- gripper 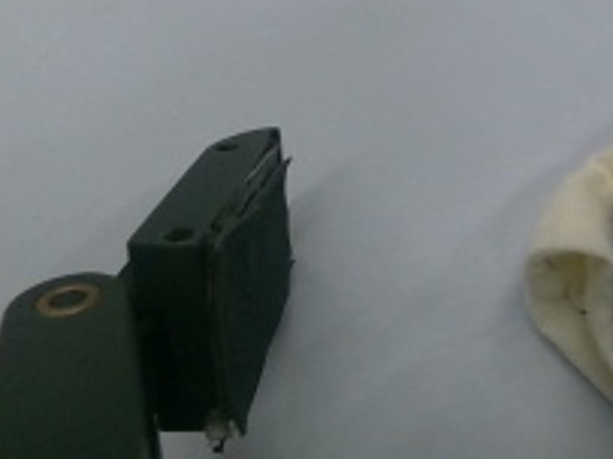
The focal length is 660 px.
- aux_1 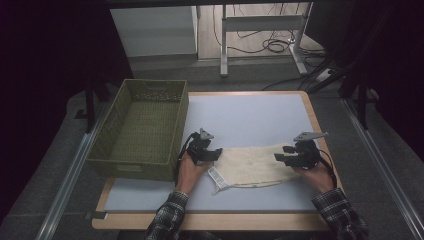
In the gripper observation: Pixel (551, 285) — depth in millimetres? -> 94
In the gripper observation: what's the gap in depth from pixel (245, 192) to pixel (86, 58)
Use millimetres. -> 49
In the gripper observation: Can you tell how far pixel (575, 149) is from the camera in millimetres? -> 112
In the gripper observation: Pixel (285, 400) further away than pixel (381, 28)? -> No.
